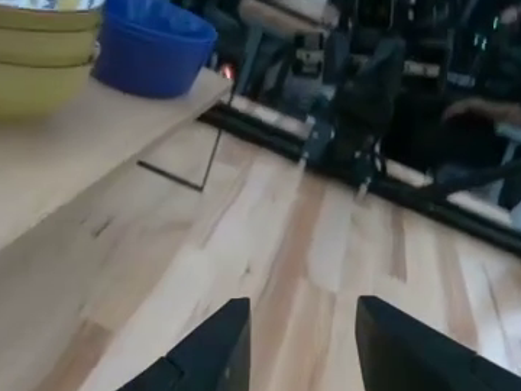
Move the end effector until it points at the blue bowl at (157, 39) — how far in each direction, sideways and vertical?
Left: 3.9 inches, up: 3.1 inches.
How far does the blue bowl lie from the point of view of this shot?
14.7 inches.
